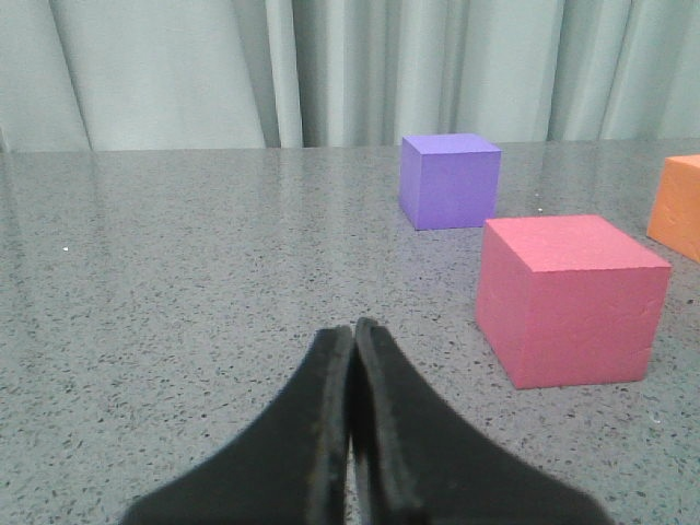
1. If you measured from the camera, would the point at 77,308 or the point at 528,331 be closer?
point at 528,331
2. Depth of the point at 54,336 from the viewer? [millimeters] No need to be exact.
276
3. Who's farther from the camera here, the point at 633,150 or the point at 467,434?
point at 633,150
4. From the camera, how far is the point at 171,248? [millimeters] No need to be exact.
375
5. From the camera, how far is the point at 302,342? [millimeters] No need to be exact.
271
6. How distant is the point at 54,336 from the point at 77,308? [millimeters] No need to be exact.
27
